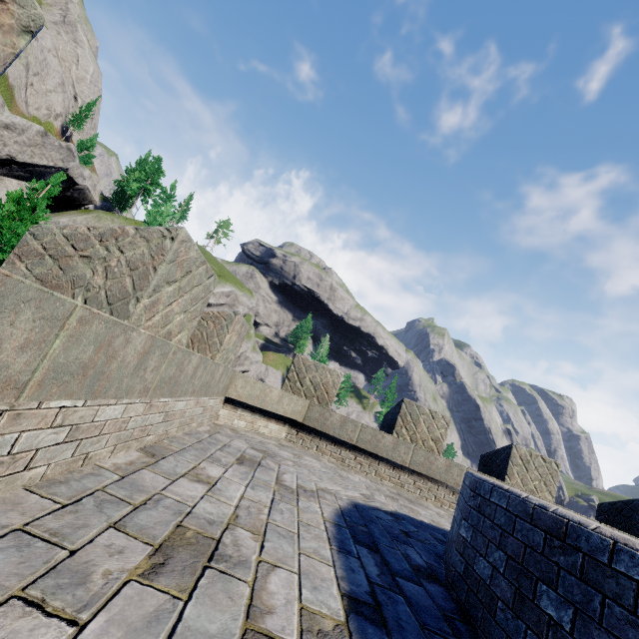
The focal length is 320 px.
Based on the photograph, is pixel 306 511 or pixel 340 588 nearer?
pixel 340 588

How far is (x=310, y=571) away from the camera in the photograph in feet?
7.13

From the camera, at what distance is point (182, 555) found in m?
1.82

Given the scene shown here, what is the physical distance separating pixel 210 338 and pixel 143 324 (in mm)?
2846

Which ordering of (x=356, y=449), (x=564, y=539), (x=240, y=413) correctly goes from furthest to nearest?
(x=356, y=449), (x=240, y=413), (x=564, y=539)

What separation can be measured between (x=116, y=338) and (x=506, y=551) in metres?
3.03

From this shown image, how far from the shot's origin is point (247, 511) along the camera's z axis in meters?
2.76

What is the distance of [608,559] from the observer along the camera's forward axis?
1625 mm

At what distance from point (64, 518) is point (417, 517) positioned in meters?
5.10

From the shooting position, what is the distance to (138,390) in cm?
262

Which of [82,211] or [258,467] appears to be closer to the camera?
[258,467]

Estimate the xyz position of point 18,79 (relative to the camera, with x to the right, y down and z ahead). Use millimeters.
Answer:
(-43547, -34736, 46219)

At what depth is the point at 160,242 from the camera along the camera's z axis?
2840 millimetres

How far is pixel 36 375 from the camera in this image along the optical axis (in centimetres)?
156

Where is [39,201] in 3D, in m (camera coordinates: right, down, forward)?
(-9.03, -3.81, 10.30)

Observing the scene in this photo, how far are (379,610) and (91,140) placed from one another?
64261 mm

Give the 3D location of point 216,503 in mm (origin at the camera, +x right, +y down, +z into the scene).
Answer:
(-841, 1499, 2600)

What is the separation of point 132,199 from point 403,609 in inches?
2759

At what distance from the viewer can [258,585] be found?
1.83m

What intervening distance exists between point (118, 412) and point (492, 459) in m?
9.27

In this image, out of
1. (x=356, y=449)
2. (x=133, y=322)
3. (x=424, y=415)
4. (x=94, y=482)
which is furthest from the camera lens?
(x=424, y=415)

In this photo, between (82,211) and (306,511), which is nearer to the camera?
(306,511)

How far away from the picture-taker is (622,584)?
1528mm
